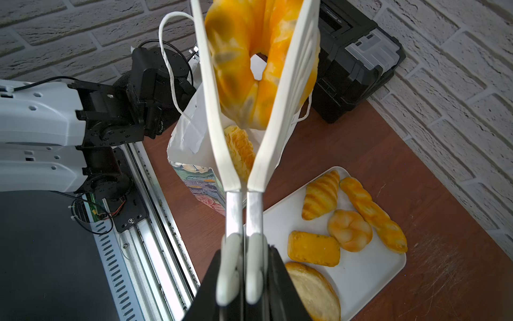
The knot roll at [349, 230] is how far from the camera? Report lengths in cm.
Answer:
Roughly 42.1 centimeters.
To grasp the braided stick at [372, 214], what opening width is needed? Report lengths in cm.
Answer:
Something like 4.5 centimeters.
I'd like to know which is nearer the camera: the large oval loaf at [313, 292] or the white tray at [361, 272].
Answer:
The closer one is the large oval loaf.
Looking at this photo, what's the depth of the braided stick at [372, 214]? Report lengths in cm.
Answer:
44.0 centimeters or so.
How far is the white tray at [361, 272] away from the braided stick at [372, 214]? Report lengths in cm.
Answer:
Somewhere around 12.9 centimeters.
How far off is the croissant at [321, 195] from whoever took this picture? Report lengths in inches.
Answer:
It's about 17.2 inches away.
